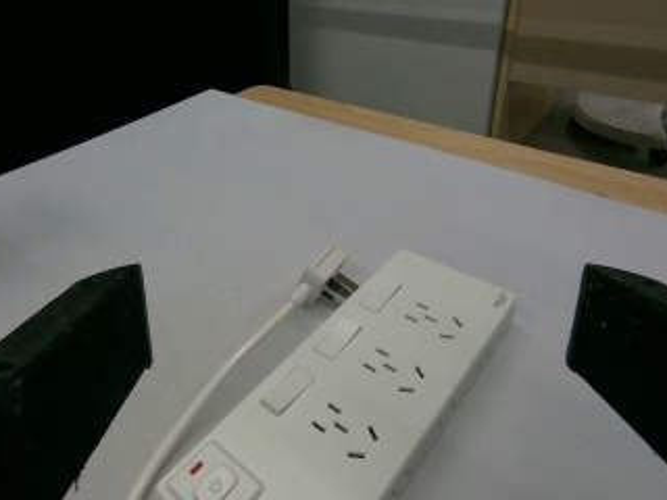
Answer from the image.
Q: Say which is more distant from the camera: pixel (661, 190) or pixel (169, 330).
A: pixel (661, 190)
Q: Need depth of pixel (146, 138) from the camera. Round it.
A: 57 centimetres
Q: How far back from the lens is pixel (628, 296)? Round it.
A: 8 centimetres
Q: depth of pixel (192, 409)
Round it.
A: 24 centimetres
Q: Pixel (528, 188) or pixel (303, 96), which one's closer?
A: pixel (528, 188)
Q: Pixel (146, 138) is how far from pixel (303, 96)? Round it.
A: 24 centimetres
